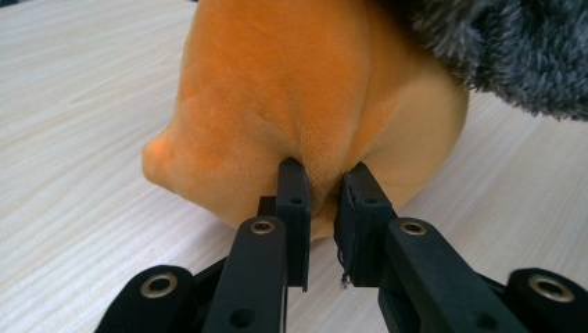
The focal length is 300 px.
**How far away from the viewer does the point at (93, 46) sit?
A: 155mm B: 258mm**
B

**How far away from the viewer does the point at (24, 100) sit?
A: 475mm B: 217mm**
B

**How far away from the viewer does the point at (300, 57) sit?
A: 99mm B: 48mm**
A

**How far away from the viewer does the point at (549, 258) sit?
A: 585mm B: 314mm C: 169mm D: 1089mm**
C

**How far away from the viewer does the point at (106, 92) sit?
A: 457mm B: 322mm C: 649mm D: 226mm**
D

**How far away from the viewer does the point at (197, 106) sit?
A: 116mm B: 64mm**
A

